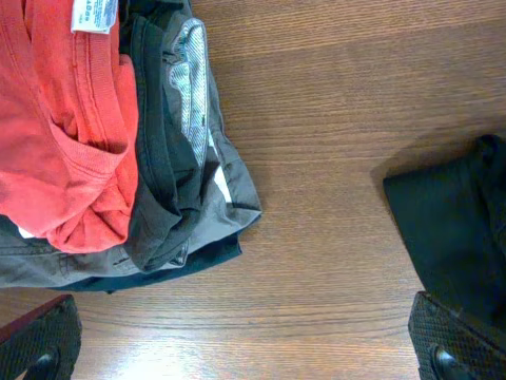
> Mirror this picture across its horizontal midline: is the black garment seen at (482, 206) now right or left of centre?
right
> If this photo were rotated 180 degrees, which side would the black garment seen at (482, 206) be on, left or right?
left
